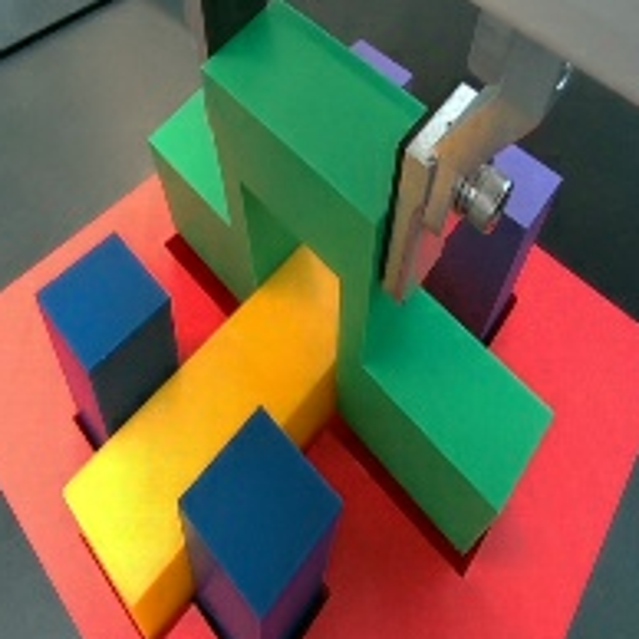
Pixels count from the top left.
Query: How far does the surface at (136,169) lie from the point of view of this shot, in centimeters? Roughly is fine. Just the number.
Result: 33
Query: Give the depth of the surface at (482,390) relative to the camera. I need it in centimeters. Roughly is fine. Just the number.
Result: 15
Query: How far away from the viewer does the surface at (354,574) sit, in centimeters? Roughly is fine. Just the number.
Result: 18
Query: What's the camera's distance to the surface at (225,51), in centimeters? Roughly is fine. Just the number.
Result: 13
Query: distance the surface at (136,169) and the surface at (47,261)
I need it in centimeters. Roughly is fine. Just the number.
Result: 12
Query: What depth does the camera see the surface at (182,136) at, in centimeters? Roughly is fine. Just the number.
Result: 19
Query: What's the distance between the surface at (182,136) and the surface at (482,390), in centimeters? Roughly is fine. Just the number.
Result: 13
